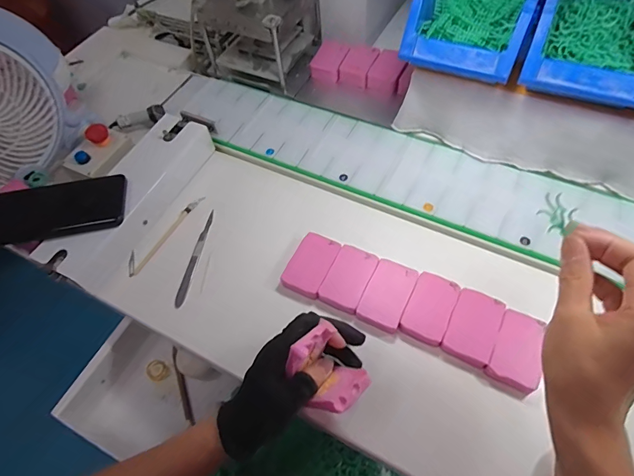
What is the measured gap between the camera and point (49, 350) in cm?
120.8

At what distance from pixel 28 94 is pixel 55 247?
0.204 meters

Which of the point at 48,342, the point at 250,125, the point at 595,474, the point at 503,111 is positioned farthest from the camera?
the point at 48,342

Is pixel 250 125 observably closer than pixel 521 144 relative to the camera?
No

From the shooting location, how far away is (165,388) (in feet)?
1.703

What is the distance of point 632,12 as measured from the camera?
0.438 metres

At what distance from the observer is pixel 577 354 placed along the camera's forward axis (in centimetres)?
23.9

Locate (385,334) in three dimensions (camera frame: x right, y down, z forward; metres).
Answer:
(0.072, 0.101, 0.428)

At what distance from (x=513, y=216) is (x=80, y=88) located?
738 mm

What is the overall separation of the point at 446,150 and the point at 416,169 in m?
0.057

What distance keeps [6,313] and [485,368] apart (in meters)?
1.442

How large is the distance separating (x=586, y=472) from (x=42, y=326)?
4.692 feet

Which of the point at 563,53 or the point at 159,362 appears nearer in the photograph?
the point at 563,53

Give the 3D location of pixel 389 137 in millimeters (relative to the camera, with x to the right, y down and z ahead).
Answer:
(102, -141, 569)

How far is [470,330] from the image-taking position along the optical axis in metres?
0.408

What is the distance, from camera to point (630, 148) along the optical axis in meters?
0.454

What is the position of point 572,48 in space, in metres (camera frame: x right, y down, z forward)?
(0.271, -0.201, 0.431)

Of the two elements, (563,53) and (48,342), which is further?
(48,342)

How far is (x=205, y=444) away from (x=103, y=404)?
230 millimetres

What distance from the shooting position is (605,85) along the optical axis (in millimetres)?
400

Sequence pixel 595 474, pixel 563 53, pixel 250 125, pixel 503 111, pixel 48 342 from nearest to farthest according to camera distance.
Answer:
pixel 595 474 < pixel 563 53 < pixel 503 111 < pixel 250 125 < pixel 48 342

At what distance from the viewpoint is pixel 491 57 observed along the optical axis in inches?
17.10

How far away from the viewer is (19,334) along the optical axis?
4.076ft
